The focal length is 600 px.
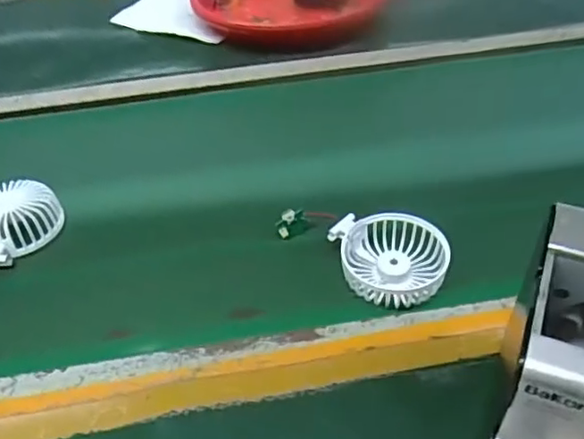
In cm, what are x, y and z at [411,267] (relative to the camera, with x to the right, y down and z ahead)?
(10.0, 4.1, 50.2)

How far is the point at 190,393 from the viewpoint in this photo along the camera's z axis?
434 mm

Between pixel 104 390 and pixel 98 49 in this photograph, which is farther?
pixel 98 49

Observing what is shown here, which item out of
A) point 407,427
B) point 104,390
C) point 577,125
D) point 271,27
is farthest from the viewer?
point 271,27

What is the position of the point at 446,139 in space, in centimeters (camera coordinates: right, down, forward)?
(20.1, -10.5, 78.0)

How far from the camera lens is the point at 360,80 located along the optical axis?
2.549ft

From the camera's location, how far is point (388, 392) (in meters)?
0.43

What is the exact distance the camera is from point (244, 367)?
1.469 feet

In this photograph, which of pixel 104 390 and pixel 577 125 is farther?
pixel 577 125

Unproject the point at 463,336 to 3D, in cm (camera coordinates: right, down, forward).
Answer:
(12.9, 8.8, 44.9)

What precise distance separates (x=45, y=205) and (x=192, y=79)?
260mm

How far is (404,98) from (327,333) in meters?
0.41

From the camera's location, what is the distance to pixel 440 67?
0.76 metres

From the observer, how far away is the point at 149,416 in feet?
1.39

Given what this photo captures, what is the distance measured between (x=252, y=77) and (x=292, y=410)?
460 millimetres

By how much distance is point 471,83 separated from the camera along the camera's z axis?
2.477 feet

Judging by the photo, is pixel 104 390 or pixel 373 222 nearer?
pixel 104 390

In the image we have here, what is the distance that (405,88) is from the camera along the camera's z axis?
30.34 inches

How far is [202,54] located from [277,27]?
111 millimetres

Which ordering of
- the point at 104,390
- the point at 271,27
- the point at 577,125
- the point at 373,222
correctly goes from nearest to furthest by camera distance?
the point at 104,390
the point at 373,222
the point at 577,125
the point at 271,27

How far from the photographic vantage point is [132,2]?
3.017 ft

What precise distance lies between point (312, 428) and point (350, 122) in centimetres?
48.2

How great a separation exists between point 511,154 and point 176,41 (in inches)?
18.94
